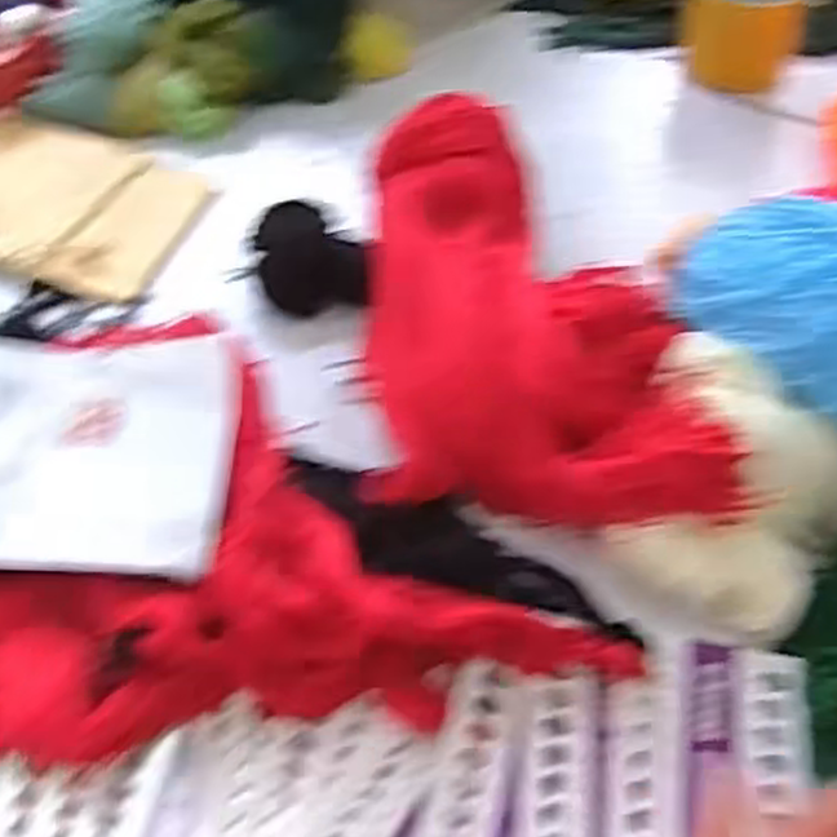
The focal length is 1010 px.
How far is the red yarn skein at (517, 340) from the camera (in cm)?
61.9
